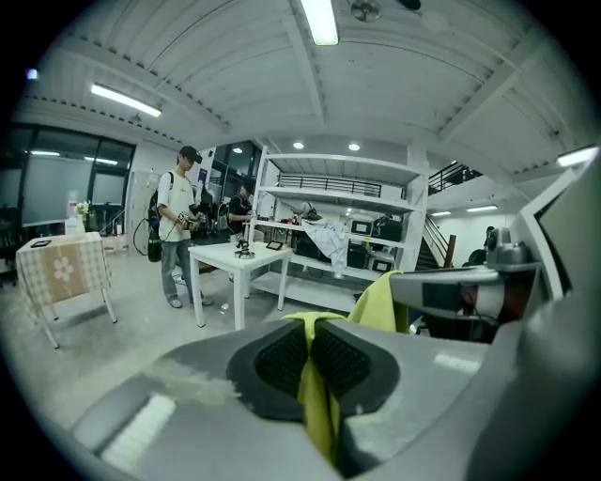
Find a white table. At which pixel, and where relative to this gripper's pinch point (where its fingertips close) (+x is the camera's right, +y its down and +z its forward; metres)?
(237, 259), offset (-0.462, 0.038, 0.778)

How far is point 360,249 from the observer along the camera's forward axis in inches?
65.82

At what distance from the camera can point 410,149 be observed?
1.620m

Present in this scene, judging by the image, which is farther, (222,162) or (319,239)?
(222,162)

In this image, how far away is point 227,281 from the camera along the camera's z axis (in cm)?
207.5

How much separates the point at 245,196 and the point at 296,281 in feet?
4.798

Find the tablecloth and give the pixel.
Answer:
(315, 395)

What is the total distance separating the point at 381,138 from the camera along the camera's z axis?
1.663 metres

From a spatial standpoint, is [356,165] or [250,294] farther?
[250,294]

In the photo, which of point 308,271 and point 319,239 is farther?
point 308,271

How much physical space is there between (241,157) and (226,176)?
1.455 metres

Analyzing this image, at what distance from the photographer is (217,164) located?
14.099 ft

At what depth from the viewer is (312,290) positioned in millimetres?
1912

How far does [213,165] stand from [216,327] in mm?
5340

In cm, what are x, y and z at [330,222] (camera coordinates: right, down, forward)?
(28.2, -27.6, 162.5)

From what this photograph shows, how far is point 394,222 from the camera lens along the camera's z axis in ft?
4.786

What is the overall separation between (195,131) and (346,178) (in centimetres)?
345.1

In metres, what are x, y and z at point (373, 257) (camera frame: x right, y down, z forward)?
(0.806, 0.142, 1.608)

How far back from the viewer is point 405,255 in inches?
65.62
